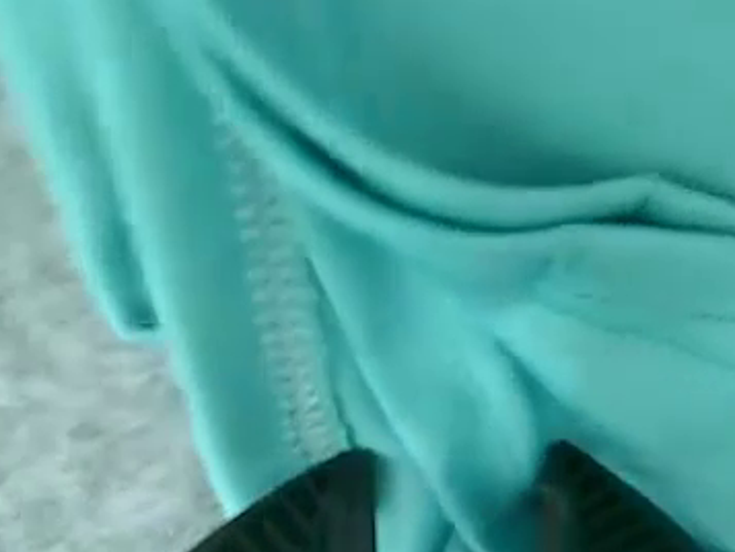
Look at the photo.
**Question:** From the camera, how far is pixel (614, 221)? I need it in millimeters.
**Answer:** 111 millimeters

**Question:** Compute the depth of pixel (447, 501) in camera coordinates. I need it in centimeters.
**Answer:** 12.5 centimeters

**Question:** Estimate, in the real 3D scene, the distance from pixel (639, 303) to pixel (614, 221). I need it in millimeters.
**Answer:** 11 millimeters

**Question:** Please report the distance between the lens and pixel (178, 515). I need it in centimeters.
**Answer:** 15.6 centimeters

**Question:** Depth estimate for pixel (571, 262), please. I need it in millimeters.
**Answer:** 111 millimeters

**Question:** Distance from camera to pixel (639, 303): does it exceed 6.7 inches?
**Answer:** no

